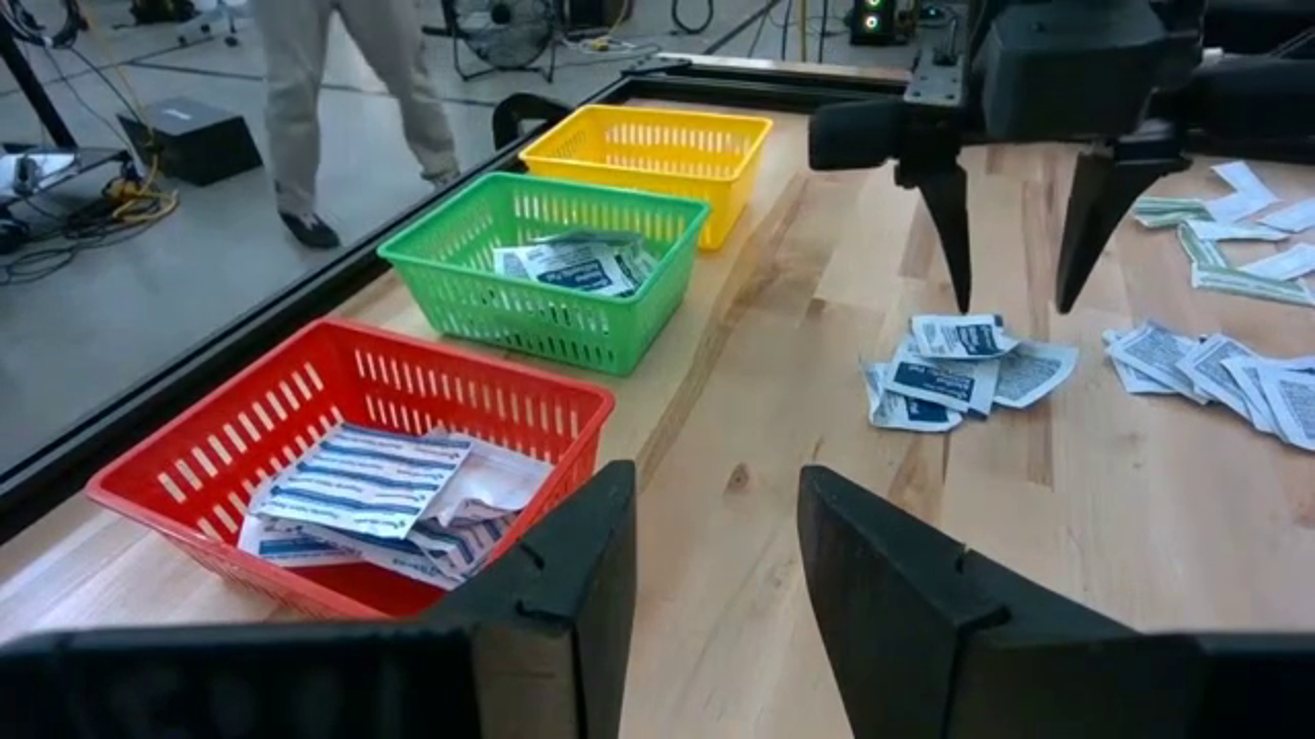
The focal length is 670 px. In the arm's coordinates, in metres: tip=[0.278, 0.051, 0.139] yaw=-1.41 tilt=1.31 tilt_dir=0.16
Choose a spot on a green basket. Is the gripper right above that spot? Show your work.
Green basket: pixel (572, 327)
Spot straight below the gripper: below the picture
Gap right in the picture ≈ -0.057 m
Gap up in the picture ≈ 0.207 m
Picture right, in the arm's axes = (cos(yaw), sin(yaw)) = (cos(-1.41), sin(-1.41)) = (0.160, -0.987)
Picture up, in the arm's axes = (-sin(yaw), cos(yaw)) = (0.987, 0.160)
Move = gap right × picture right + gap up × picture up = -0.057 × (0.160, -0.987) + 0.207 × (0.987, 0.160) = (0.195, 0.089) m
Goal = tip + move = (0.278, 0.051) + (0.195, 0.089) = (0.473, 0.140) m
Distance to move = √(0.195² + 0.089²) = 0.214 m
Lined up (within 0.02 m)? 0.214 ≥ 0.02, so no
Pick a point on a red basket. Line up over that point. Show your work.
Red basket: pixel (362, 376)
Spot straight below the gripper: below the picture
Gap right in the picture ≈ -0.148 m
Gap up in the picture ≈ 0.169 m
Picture right, in the arm's axes = (cos(yaw), sin(yaw)) = (cos(-1.41), sin(-1.41)) = (0.160, -0.987)
Picture up, in the arm's axes = (-sin(yaw), cos(yaw)) = (0.987, 0.160)
Move = gap right × picture right + gap up × picture up = -0.148 × (0.160, -0.987) + 0.169 × (0.987, 0.160) = (0.143, 0.173) m
Goal = tip + move = (0.278, 0.051) + (0.143, 0.173) = (0.421, 0.224) m
Distance to move = √(0.143² + 0.173²) = 0.224 m
Lined up before the move (within 0.02 m)? 0.224 ≥ 0.02, so no
